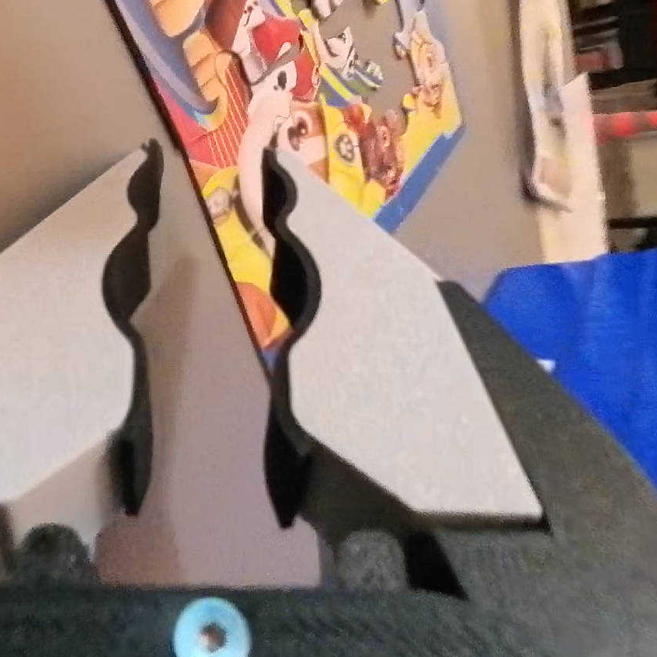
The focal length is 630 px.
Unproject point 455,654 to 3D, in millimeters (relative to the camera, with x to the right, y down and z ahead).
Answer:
(9, 24, 58)

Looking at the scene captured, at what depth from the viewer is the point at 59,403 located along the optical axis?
72mm

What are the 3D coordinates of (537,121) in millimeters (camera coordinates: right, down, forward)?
(147, -156, 468)

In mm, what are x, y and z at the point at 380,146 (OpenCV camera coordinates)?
(21, -80, 264)

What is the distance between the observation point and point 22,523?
64mm

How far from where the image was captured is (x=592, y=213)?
0.718 m

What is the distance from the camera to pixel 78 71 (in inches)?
4.94

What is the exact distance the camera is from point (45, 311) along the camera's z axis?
0.082m

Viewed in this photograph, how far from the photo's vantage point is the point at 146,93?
0.474 feet

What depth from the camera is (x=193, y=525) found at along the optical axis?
0.557 ft

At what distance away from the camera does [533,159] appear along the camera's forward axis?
46.6cm

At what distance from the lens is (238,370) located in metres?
0.184
